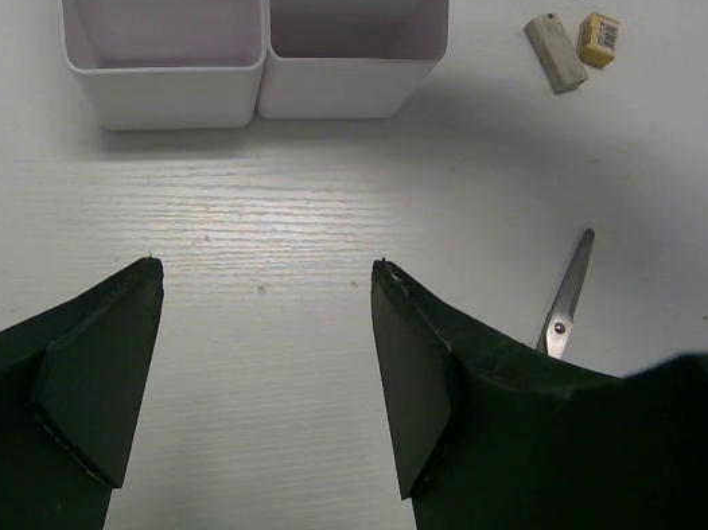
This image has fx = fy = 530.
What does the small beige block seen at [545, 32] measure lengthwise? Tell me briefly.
Around 5.7 cm, longest side.

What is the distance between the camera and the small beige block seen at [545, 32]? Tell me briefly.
Roughly 36.2 cm from the viewpoint.

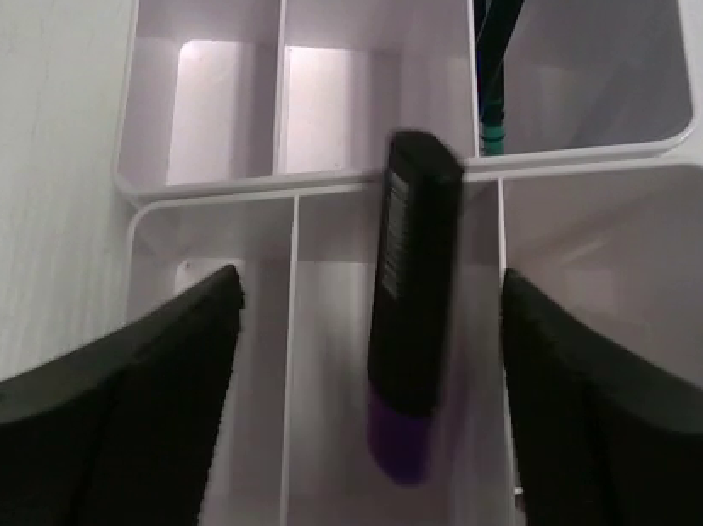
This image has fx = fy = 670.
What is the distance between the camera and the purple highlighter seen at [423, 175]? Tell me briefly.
Roughly 13.7 cm from the viewpoint.

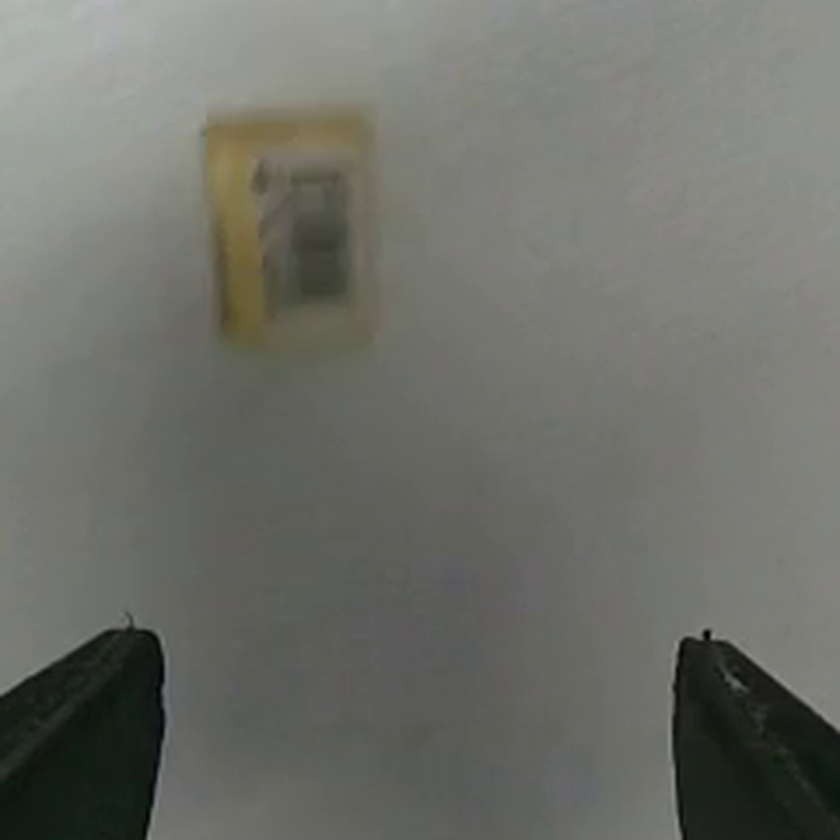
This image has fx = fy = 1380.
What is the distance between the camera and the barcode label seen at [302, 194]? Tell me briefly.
Roughly 19.4 cm from the viewpoint.

